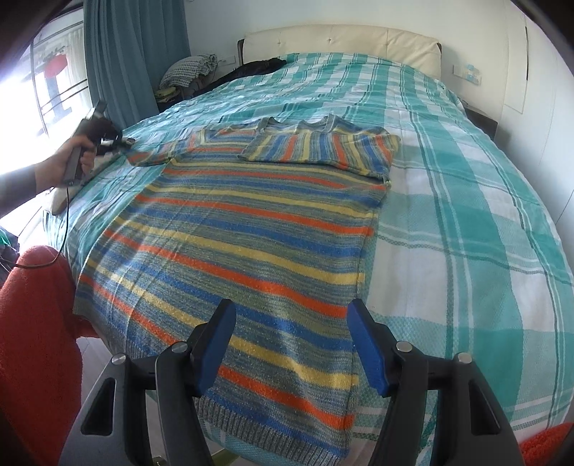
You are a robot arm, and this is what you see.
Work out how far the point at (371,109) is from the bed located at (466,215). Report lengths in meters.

0.422

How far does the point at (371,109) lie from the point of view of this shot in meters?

0.479

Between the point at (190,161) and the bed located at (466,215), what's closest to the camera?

bed located at (466,215)

